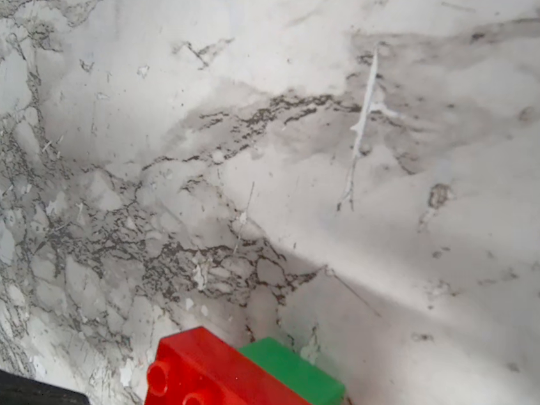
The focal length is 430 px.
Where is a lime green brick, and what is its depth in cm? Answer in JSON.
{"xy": [300, 375], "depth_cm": 13.5}
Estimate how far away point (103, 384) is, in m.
0.21
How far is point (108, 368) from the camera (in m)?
0.21
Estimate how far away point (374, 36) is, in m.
0.13
